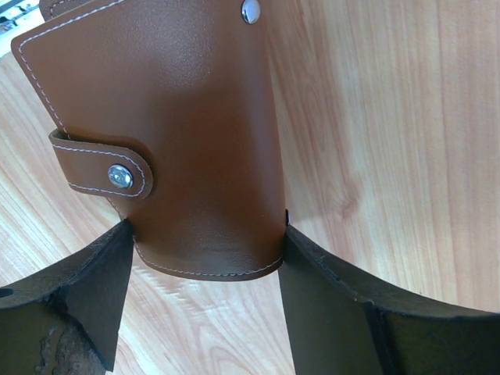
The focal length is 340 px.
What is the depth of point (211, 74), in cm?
9.3
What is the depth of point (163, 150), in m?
0.11
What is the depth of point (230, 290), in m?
0.17
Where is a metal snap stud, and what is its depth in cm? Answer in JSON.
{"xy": [119, 175], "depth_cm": 11.4}
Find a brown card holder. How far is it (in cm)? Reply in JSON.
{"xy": [144, 68], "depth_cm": 9.5}
